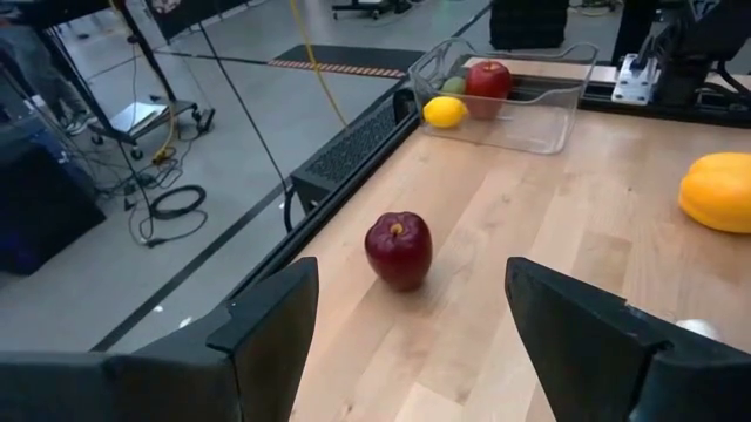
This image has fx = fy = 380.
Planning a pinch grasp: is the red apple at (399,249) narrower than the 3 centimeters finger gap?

no

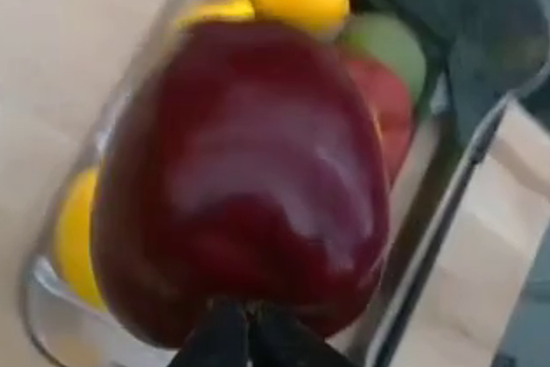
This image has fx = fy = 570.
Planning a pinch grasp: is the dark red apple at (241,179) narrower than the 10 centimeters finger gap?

yes

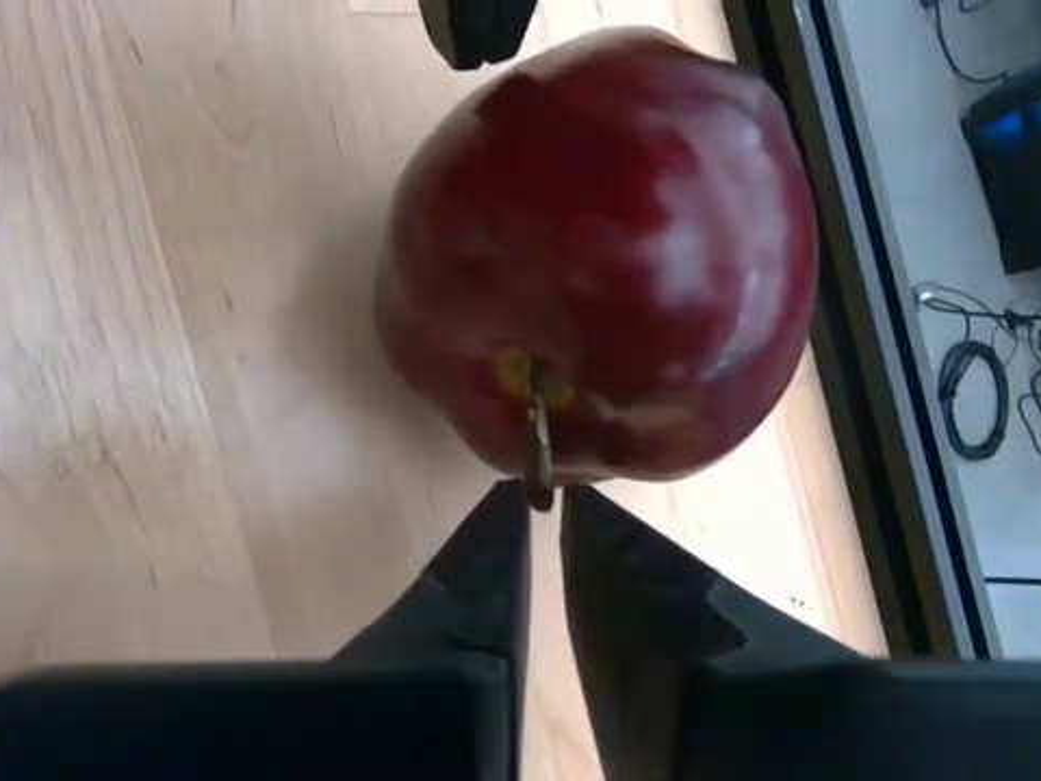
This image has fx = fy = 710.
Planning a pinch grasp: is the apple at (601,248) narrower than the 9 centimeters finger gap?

yes

